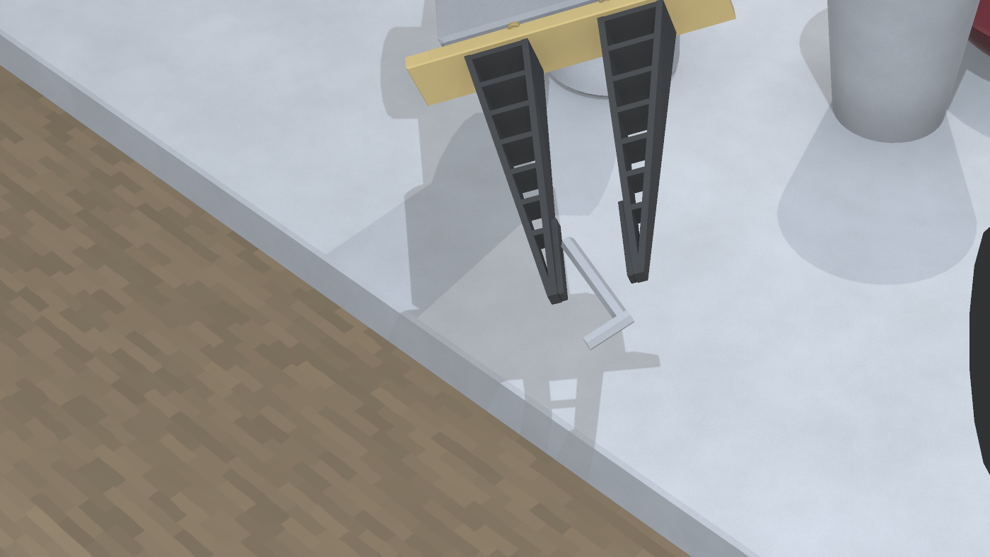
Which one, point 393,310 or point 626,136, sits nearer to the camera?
point 626,136

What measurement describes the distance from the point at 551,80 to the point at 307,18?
15.1 cm

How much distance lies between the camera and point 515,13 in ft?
2.336

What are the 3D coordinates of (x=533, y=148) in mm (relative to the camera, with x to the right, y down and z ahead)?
(13, -45, 691)

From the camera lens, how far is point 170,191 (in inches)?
82.45

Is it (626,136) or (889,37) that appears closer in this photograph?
(626,136)

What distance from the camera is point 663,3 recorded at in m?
0.699

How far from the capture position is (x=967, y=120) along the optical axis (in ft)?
3.444

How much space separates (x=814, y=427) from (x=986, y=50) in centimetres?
26.8

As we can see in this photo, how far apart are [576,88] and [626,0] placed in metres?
0.372

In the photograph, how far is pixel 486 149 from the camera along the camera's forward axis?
3.431 ft

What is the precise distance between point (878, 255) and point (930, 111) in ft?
0.318

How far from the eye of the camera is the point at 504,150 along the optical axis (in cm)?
68.9

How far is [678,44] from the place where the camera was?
3.541 ft

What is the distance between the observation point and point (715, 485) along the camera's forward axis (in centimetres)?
87.2

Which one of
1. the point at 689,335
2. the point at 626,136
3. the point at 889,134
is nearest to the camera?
the point at 626,136

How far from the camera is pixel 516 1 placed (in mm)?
715

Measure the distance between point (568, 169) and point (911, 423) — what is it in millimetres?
234

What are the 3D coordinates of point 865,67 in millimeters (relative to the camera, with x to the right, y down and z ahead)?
(185, -106, 1006)

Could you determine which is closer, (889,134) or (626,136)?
(626,136)

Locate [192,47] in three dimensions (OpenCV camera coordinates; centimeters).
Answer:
(-16.8, -12.9, 112.0)

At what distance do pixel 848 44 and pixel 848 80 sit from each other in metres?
0.024

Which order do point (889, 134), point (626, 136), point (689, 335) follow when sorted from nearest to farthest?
point (626, 136)
point (689, 335)
point (889, 134)
